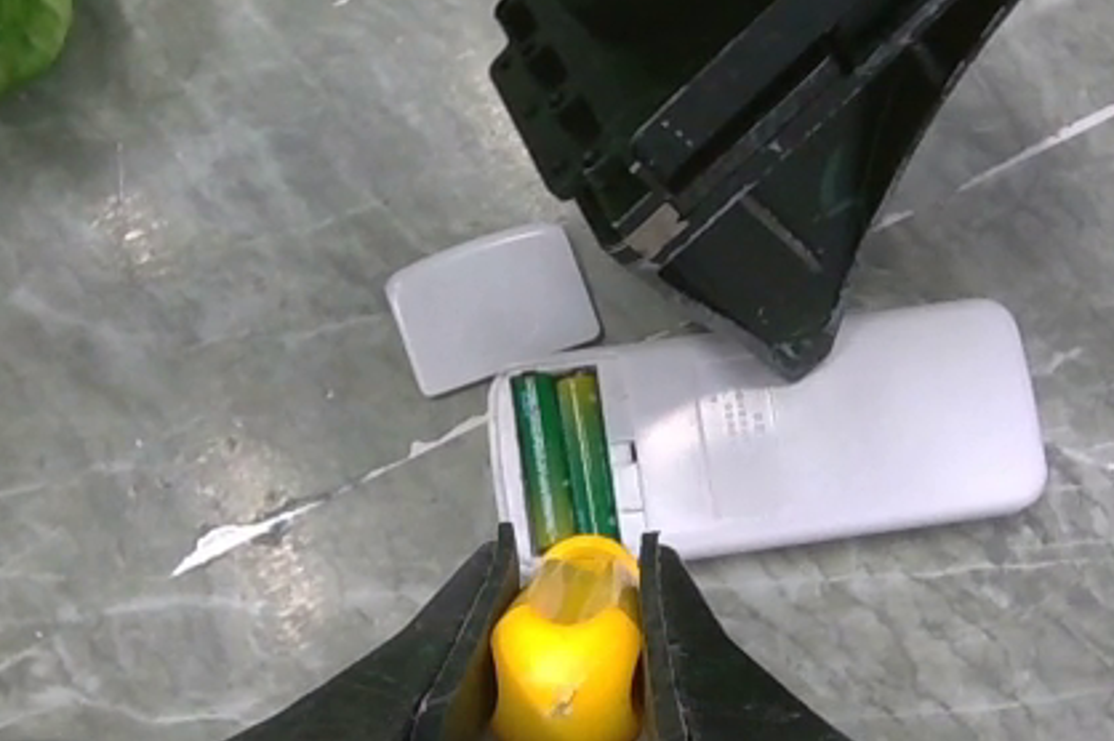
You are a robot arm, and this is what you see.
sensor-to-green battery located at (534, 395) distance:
25.7 cm
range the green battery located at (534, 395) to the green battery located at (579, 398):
1.1 cm
